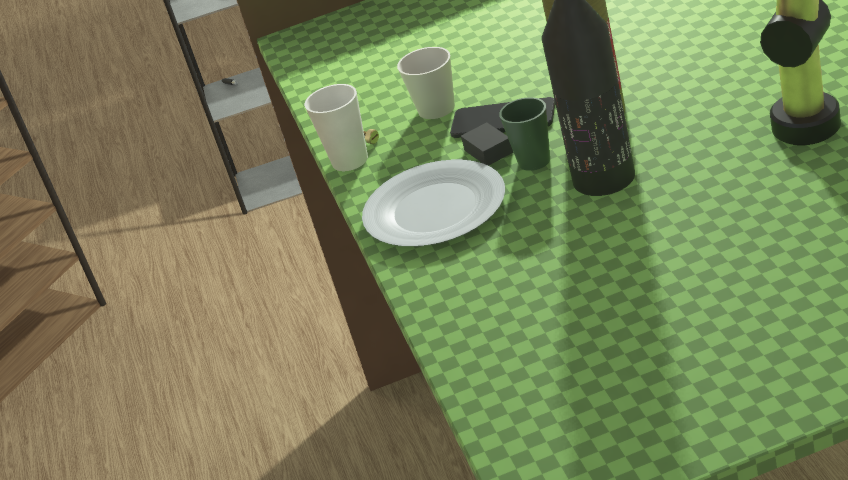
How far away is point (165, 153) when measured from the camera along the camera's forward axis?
4264mm

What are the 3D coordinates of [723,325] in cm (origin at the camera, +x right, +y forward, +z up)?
(35.6, 179.4, -10.2)

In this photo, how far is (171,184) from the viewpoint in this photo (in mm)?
4115

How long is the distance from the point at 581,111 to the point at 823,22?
13.31 inches

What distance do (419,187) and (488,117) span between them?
0.186 metres

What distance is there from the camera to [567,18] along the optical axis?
193.6 cm

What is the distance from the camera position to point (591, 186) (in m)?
2.066

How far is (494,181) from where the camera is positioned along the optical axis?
213.9cm

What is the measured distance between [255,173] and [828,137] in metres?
2.236

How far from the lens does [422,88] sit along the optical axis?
2.306 m

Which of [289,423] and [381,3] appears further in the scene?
[289,423]

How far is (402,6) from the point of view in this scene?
8.833ft

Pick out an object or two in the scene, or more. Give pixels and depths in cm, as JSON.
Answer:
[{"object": "cup", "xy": [429, 81], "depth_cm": 229.6}, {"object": "block", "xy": [486, 144], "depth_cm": 219.8}]

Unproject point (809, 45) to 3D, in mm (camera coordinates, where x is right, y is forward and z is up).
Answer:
(500, 1957, 252)

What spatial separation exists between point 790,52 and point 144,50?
3207mm

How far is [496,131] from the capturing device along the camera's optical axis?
222.1 centimetres

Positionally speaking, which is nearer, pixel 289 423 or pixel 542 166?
pixel 542 166

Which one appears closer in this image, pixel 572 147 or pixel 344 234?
pixel 572 147
